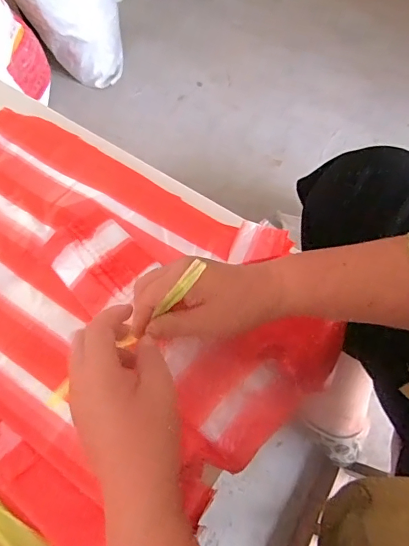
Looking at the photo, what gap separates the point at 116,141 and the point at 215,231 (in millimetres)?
777

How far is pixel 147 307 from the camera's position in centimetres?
36.6

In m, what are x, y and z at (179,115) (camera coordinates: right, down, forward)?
(-0.083, -0.475, 1.247)

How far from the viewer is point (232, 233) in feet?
1.718

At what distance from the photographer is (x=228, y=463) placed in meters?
0.409

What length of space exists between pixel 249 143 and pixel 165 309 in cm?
94.3

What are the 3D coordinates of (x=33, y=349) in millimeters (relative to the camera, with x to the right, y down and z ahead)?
(-184, 82, 427)

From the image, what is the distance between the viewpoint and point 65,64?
119.4 cm

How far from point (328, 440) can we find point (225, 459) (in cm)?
41.5

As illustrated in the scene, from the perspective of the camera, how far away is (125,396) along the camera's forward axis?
0.975 ft

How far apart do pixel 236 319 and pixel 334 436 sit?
0.481 meters

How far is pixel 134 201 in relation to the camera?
521 millimetres

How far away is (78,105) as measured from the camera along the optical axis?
1.162m

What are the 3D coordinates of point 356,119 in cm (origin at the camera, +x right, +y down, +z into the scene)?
(41.3, -43.6, 125.8)

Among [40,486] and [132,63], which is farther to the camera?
[132,63]

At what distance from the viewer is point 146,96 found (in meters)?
1.264

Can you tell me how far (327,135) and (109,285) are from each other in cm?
100.0

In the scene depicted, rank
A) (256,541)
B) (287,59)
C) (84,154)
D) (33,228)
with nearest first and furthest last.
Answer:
(33,228) < (84,154) < (256,541) < (287,59)

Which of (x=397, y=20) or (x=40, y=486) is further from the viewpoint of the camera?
(x=397, y=20)

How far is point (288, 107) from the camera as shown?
1263 mm

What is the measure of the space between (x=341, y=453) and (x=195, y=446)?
44.9 centimetres

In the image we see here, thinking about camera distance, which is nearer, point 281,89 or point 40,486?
point 40,486

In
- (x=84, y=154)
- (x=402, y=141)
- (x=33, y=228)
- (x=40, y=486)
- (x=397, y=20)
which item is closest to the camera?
(x=40, y=486)
